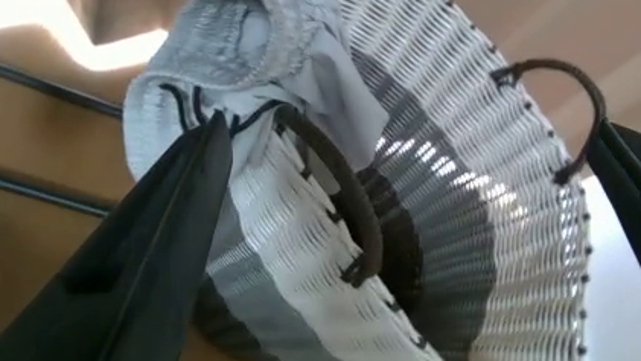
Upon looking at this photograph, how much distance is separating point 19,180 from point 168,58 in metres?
0.479

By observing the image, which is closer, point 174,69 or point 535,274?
point 174,69

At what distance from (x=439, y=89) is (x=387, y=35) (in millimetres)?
102

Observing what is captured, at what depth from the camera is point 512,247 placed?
599 mm

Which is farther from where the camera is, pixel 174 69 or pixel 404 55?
pixel 404 55

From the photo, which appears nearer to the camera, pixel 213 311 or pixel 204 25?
pixel 204 25

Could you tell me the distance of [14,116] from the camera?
721mm

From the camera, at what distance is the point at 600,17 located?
2.223 feet

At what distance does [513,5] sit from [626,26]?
0.573 ft

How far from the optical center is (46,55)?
0.765m

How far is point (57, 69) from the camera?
0.764m

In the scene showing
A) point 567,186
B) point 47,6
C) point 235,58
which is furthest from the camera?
point 47,6

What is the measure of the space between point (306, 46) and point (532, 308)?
38.9 cm

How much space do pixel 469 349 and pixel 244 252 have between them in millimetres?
294

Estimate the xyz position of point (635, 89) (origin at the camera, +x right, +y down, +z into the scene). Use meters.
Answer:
(0.544, -0.157, 0.781)

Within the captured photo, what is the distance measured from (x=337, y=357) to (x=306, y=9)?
337 millimetres

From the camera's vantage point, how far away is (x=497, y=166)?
62.2cm

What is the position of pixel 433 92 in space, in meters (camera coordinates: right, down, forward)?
(0.160, -0.123, 0.673)

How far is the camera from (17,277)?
26.48 inches

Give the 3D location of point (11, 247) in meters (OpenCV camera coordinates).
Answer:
(-0.392, 0.085, 0.678)

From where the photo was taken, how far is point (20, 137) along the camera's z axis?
71.7cm

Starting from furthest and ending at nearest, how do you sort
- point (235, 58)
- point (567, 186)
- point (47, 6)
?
point (47, 6)
point (567, 186)
point (235, 58)

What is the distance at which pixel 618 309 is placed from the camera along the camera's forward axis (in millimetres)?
881
